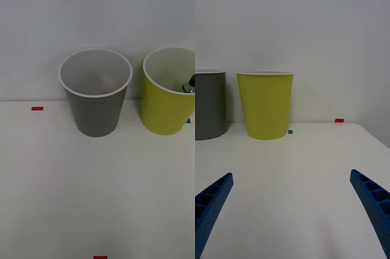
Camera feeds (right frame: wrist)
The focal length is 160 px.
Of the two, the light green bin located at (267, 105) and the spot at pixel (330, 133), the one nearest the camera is the light green bin located at (267, 105).
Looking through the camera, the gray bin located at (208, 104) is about 51.9 centimetres away.
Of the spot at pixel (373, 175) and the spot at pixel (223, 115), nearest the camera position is the spot at pixel (373, 175).
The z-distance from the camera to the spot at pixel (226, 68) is 63.8 centimetres.
